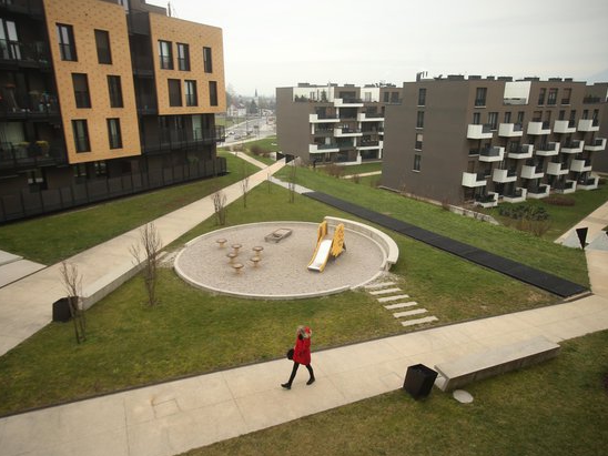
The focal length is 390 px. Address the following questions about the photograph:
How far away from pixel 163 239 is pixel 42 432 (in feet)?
48.8

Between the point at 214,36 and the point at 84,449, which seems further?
the point at 214,36

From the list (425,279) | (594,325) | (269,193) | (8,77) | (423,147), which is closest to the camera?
(594,325)

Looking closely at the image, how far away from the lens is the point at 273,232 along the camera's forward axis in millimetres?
23851

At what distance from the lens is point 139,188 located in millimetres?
33581

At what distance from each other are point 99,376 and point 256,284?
7.35 meters

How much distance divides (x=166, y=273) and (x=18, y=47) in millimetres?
19730

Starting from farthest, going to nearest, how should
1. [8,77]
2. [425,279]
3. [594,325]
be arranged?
[8,77], [425,279], [594,325]

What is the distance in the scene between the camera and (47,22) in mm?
25477

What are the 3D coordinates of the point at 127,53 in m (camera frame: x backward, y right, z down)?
(-30.76, -13.96, -13.73)

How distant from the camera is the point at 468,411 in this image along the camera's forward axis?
33.0 ft

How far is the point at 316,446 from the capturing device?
29.4ft

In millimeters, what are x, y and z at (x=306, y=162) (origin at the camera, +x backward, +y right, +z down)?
(-67800, 462, -11326)

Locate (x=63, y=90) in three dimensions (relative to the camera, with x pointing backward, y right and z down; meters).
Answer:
(-27.05, -16.67, -9.54)

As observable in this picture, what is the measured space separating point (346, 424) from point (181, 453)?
3.87 meters

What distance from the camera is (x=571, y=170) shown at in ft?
184

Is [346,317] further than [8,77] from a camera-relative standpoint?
No

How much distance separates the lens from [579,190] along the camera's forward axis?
5598 cm

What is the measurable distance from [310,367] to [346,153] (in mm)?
65496

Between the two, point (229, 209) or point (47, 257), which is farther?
point (229, 209)

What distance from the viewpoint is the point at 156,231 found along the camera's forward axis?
24682 millimetres

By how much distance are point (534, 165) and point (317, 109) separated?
34.6m

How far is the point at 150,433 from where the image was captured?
9.28m
